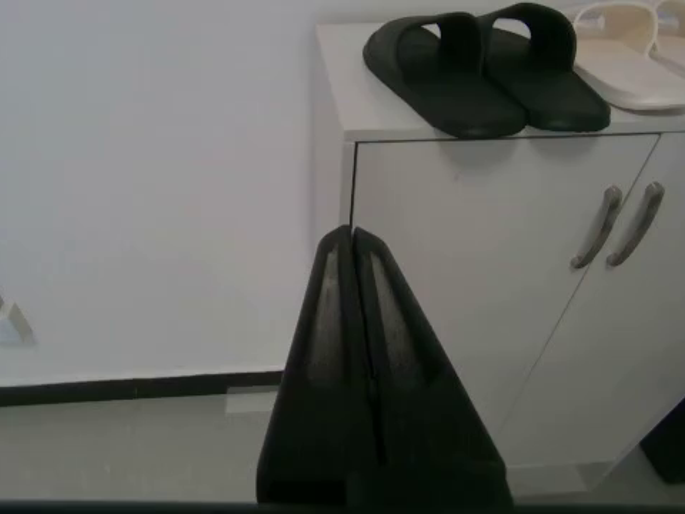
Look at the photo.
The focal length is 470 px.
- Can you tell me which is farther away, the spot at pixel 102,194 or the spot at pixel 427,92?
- the spot at pixel 102,194
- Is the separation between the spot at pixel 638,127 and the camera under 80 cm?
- yes
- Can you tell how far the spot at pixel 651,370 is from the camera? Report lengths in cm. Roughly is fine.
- 56 cm
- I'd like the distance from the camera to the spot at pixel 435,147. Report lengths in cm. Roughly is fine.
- 31 cm
